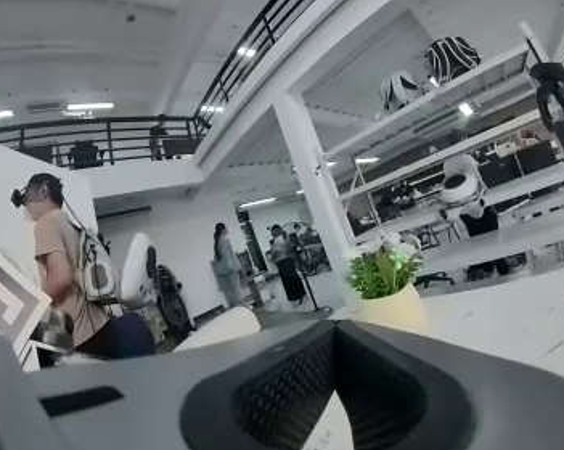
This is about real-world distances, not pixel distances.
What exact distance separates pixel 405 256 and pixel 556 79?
0.498 m

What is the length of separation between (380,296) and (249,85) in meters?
2.678

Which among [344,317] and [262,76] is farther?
[262,76]

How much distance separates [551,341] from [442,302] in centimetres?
24.6

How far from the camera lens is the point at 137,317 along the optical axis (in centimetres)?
185.3

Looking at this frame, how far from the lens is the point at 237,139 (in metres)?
3.028

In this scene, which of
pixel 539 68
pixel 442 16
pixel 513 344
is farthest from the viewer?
pixel 442 16

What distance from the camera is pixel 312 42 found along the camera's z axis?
1.788 metres

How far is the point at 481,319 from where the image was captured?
0.961ft

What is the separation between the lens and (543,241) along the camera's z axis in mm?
987

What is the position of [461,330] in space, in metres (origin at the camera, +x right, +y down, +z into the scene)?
(0.269, 0.174, 0.299)

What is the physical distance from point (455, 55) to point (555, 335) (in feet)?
5.745

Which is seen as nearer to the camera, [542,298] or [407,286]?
[542,298]

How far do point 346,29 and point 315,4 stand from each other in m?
0.395

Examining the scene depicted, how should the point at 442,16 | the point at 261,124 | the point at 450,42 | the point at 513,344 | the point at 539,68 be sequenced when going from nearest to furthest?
1. the point at 513,344
2. the point at 539,68
3. the point at 450,42
4. the point at 442,16
5. the point at 261,124

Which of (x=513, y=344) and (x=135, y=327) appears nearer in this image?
(x=513, y=344)

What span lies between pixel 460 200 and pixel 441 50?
41.66 inches

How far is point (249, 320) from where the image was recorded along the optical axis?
0.810 feet

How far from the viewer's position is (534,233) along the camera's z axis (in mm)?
1104

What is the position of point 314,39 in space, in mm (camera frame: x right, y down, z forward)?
(206, -1610, 1769)

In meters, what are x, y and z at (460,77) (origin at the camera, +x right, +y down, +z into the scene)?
(1.082, -0.932, 1.091)

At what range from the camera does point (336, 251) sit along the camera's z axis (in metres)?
2.187

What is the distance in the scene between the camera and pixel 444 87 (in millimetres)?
1192
